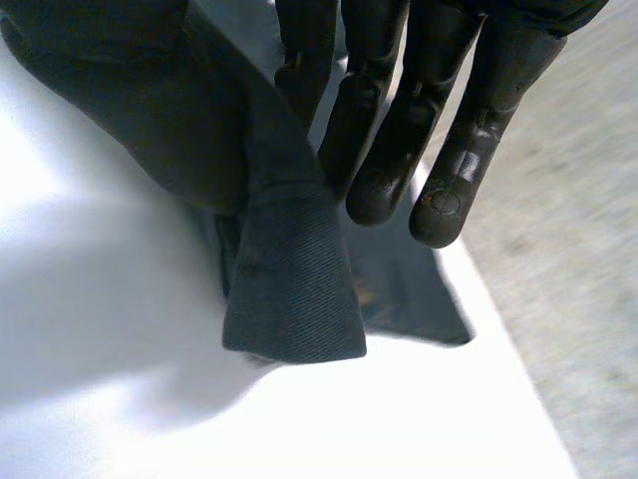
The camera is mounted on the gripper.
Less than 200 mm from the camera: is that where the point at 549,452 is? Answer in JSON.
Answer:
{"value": false}
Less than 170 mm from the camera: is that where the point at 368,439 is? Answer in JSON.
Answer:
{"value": false}
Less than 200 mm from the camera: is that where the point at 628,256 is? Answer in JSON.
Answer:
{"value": false}
